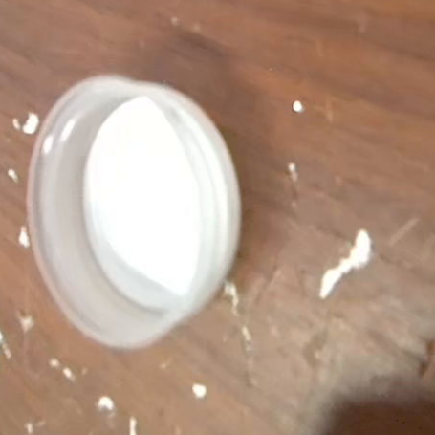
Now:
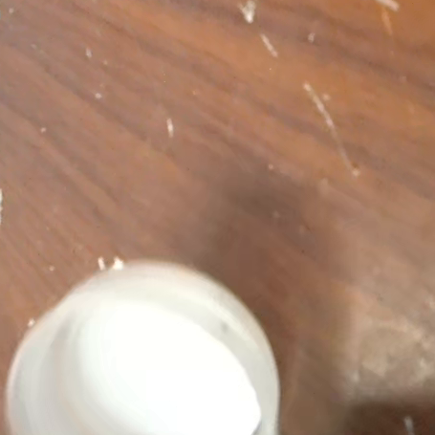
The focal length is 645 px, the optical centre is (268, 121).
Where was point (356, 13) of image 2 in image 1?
out of view
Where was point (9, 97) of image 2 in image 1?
out of view
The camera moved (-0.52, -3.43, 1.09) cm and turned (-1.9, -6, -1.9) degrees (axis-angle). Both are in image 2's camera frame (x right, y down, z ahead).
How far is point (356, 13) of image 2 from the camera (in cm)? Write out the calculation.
Same point in image 1: out of view, so can't triangulate
Estimated depth ≈ 9.0 cm
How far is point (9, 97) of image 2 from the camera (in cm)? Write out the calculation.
Same point in image 1: out of view, so can't triangulate
Estimated depth ≈ 16.4 cm
